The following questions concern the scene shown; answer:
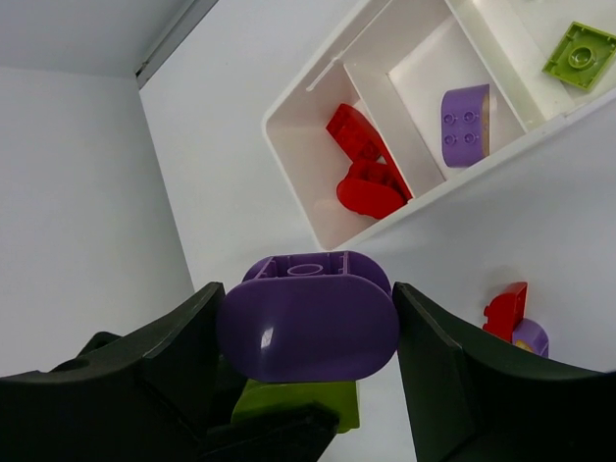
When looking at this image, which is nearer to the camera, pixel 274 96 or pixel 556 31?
pixel 556 31

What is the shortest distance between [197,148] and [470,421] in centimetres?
58.5

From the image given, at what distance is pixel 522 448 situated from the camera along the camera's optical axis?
60mm

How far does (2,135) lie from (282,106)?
548 mm

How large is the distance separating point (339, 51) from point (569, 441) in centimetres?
29.7

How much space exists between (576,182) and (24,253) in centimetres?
72.9

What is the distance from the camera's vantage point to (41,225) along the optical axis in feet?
2.080

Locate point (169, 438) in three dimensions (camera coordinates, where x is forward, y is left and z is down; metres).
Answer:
(0.086, 0.031, 0.047)

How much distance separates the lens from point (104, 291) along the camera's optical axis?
2.230 ft

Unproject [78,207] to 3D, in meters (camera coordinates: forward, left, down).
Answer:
(0.676, 0.399, -0.041)

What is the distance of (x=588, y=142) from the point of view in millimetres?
263

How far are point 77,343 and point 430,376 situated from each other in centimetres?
69.7

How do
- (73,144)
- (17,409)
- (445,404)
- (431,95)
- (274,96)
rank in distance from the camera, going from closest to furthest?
(17,409)
(445,404)
(431,95)
(274,96)
(73,144)

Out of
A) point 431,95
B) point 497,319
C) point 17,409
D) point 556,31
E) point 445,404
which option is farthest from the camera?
point 431,95

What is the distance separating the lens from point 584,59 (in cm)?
24.3

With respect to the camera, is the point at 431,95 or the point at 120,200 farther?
the point at 120,200

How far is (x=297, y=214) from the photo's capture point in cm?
47.5

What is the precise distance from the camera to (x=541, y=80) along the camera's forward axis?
271 mm

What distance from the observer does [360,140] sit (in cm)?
36.4

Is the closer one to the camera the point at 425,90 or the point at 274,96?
the point at 425,90

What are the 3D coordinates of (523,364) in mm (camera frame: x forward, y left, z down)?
(68, -39, 24)

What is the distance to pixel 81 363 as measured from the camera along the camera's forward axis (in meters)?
0.076

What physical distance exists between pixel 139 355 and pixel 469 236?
1.016ft
